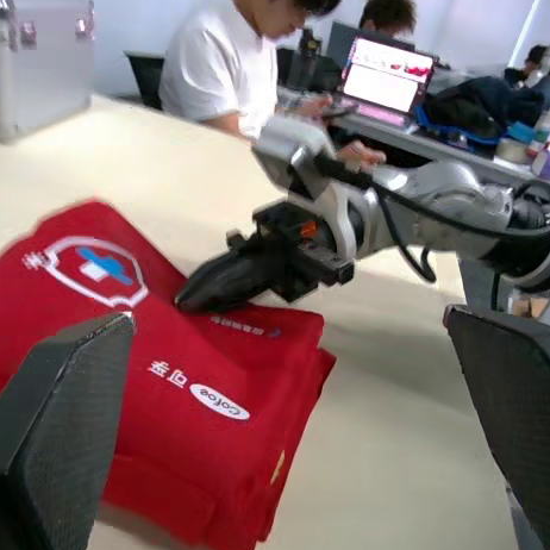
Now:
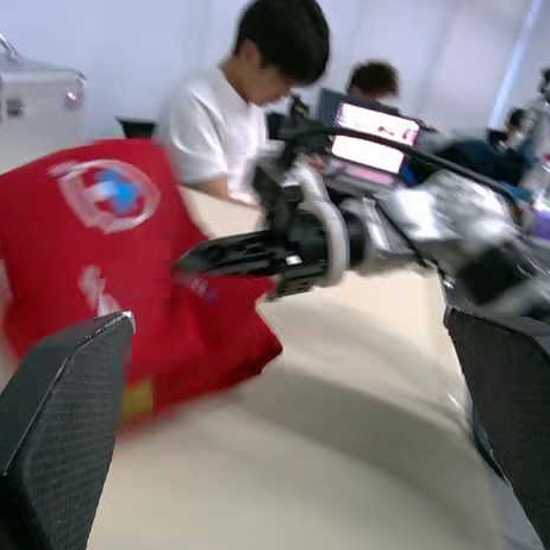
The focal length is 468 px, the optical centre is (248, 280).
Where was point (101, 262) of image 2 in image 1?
moved
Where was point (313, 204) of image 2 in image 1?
moved
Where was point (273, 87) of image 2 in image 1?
[285, 18]
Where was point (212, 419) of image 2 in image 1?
hidden
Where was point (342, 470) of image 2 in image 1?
[353, 378]
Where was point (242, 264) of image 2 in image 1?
moved
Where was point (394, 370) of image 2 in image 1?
[403, 296]
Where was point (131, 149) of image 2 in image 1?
moved
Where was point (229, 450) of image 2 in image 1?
hidden
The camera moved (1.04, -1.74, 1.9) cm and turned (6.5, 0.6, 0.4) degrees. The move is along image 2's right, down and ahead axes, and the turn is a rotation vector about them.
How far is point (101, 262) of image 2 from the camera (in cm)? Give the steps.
In image 1: it moved, so can't triangulate
Estimated depth ~ 27.2 cm
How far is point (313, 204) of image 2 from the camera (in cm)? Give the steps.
In image 1: it moved, so can't triangulate
Estimated depth ~ 32.0 cm
